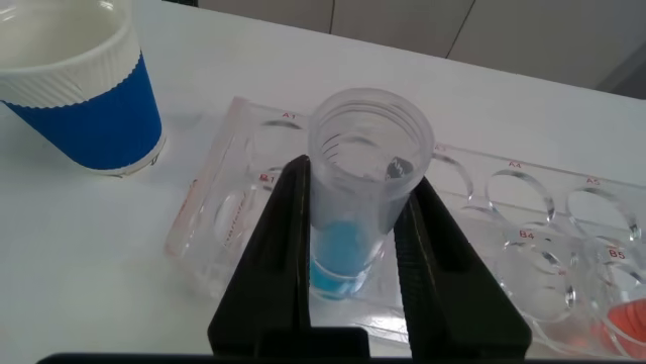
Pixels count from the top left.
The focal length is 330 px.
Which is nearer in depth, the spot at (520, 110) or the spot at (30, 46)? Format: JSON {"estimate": "spot at (30, 46)"}
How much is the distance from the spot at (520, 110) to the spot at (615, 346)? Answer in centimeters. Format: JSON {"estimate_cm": 18}
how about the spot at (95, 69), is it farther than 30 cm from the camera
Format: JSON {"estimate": false}
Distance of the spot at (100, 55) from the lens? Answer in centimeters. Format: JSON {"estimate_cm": 14}
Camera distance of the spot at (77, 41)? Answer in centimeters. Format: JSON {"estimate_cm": 15}
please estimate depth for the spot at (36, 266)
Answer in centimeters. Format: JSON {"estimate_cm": 17}
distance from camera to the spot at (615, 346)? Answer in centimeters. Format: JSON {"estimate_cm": 17}
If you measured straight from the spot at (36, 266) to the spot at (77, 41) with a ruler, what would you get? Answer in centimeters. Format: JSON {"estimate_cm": 12}
